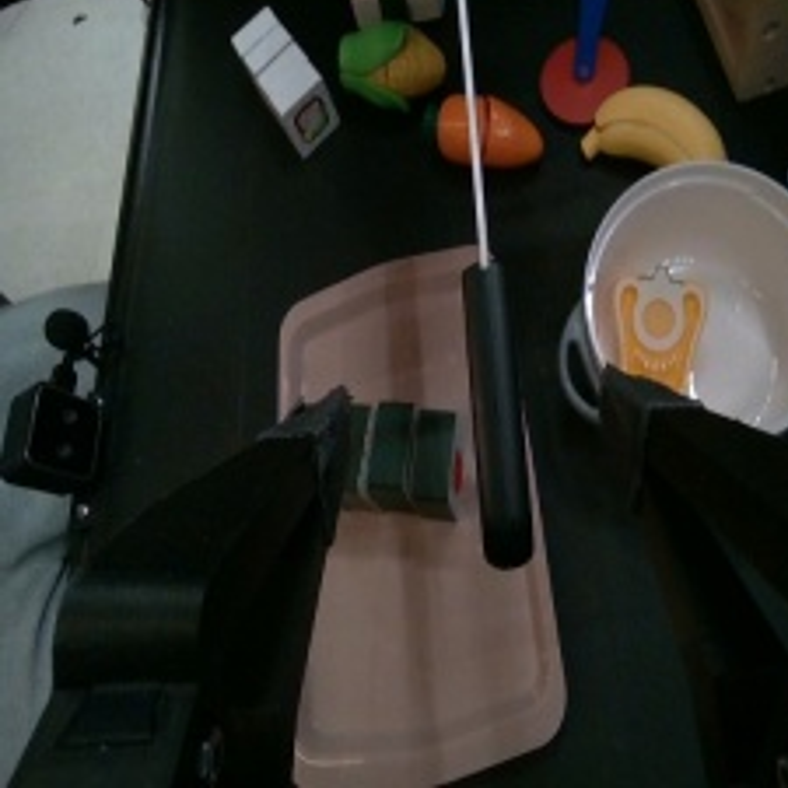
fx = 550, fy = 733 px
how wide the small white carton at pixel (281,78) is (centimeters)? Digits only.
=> 4.2
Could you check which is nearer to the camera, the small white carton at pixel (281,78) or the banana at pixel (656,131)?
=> banana
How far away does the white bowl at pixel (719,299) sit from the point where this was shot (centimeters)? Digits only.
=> 30.4
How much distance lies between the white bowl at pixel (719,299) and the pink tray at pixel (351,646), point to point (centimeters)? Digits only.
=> 25.3
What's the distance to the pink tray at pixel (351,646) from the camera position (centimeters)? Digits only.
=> 31.0
